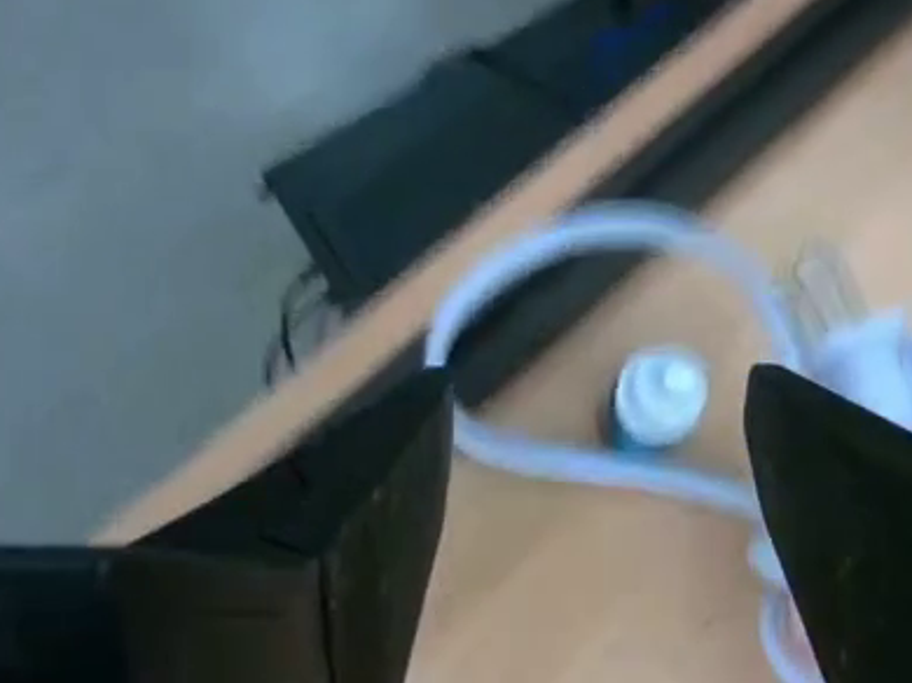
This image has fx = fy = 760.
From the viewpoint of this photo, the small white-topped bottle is fifteen centimetres away.
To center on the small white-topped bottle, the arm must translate right.
